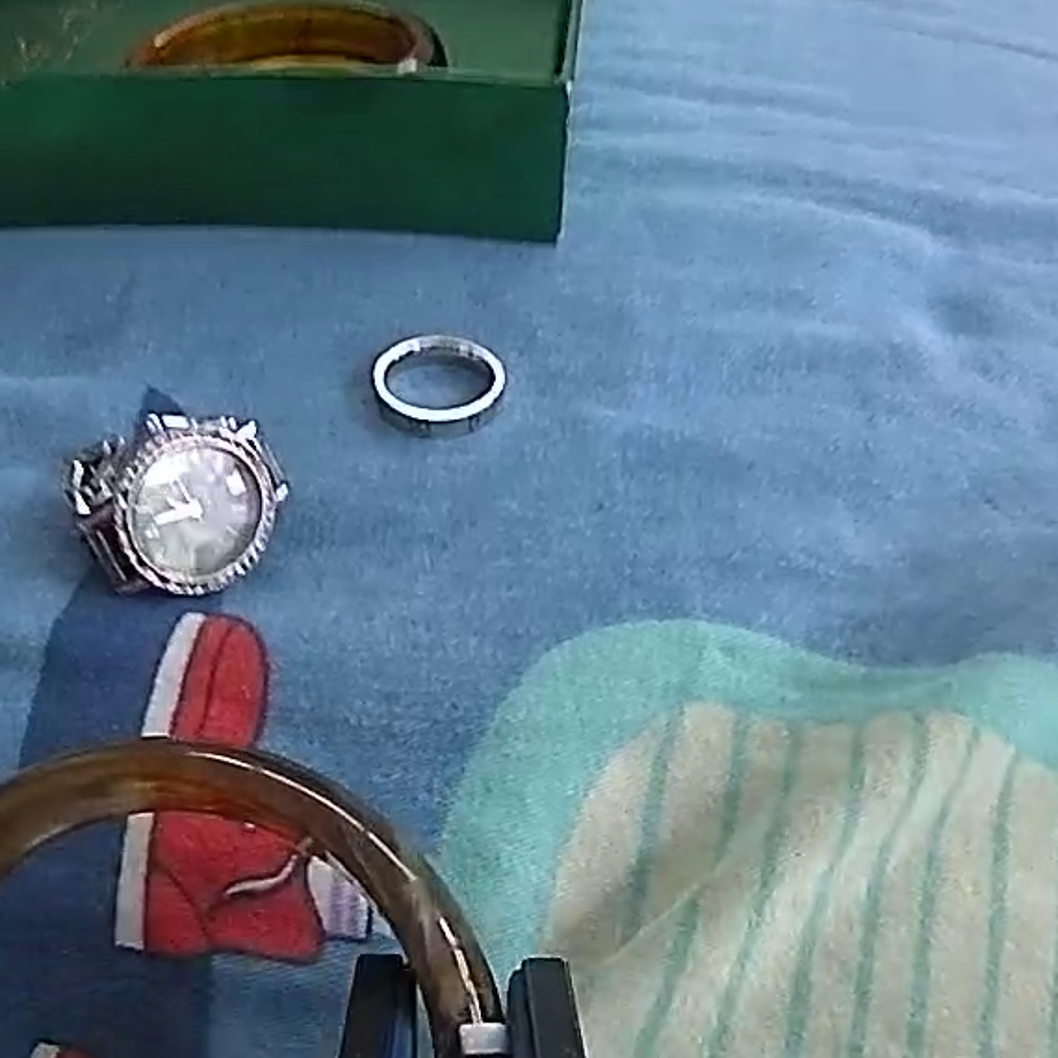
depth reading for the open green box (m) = 0.203
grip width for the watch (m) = 0.030
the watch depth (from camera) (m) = 0.157
